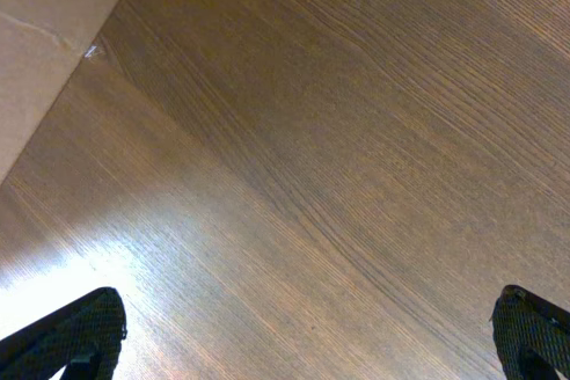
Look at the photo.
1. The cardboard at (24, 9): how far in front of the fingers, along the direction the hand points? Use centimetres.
It's 32.2 cm.
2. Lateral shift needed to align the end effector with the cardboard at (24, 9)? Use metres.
0.281 m left to line up with the cardboard at (24, 9).
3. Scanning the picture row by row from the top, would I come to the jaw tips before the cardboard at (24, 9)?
No.
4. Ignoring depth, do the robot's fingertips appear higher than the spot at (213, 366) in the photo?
Yes.
